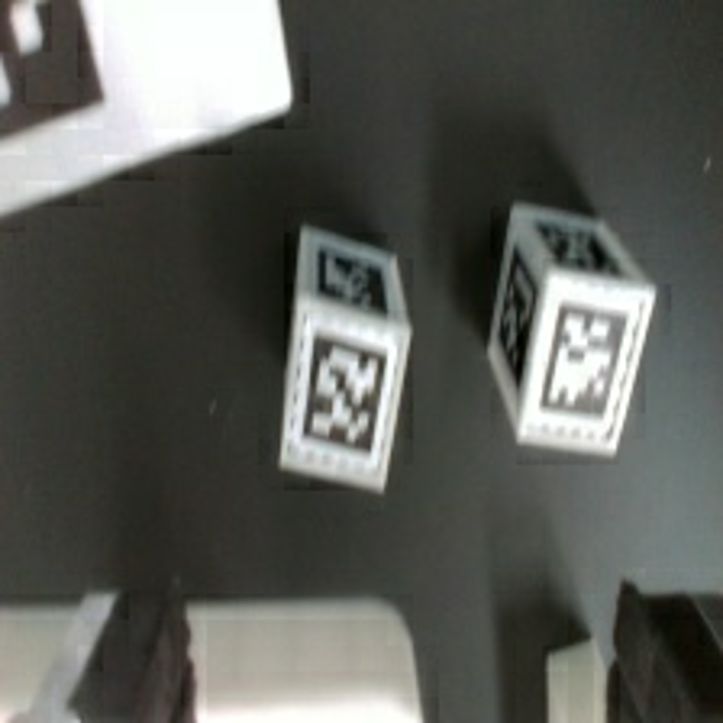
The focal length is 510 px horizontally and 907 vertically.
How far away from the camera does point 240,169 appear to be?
0.497 feet

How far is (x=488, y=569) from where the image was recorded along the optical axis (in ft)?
0.665

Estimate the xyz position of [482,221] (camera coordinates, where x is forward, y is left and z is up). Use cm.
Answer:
(16.2, -3.7, 2.4)

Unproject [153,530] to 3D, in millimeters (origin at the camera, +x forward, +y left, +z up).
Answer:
(184, 77, -35)

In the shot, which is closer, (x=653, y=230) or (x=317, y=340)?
(x=317, y=340)

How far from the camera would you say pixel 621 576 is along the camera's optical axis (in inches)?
8.24

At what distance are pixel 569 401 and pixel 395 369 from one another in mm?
51

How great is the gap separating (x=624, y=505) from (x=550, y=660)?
0.049 m

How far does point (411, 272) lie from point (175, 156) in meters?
0.074

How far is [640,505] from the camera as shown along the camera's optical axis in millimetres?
200

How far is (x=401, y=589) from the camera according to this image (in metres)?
0.201

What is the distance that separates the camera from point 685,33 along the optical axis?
15.1 centimetres

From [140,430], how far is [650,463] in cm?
18.6

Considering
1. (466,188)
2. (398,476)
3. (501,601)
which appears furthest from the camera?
(501,601)

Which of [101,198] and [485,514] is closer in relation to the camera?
[101,198]

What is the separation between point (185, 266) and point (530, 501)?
13.3 cm

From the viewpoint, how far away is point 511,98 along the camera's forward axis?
6.00 inches

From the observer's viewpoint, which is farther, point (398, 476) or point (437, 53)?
point (398, 476)

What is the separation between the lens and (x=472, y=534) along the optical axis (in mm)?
197

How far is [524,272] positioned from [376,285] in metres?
0.044

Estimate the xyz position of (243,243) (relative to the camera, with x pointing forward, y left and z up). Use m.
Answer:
(0.158, 0.038, 0.020)

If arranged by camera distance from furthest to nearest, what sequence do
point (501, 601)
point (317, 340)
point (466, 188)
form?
point (501, 601), point (466, 188), point (317, 340)

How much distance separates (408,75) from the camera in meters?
0.148
